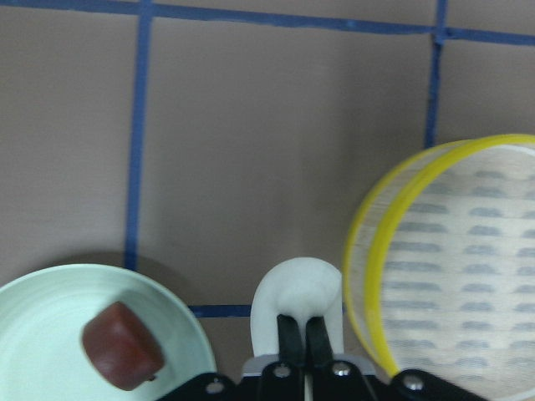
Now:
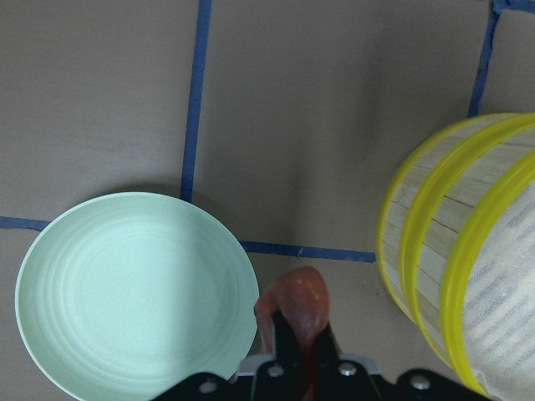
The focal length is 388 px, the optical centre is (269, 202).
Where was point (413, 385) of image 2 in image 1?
on the gripper
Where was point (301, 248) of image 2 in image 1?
hidden
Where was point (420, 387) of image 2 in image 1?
on the gripper
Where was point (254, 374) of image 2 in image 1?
on the gripper
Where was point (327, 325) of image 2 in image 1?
on the gripper
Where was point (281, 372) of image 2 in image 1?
on the gripper
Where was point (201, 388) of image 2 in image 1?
on the gripper
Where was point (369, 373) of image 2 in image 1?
on the gripper
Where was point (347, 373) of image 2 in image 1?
on the gripper
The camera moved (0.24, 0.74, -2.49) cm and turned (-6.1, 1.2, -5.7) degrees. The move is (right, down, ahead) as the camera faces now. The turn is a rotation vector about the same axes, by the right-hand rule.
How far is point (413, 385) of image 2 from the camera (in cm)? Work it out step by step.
In image 1: it moves with the camera, so can't triangulate
Estimated depth ~ 10.5 cm
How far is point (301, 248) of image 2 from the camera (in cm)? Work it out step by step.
In image 1: hidden, so can't triangulate
Estimated depth ~ 35.5 cm
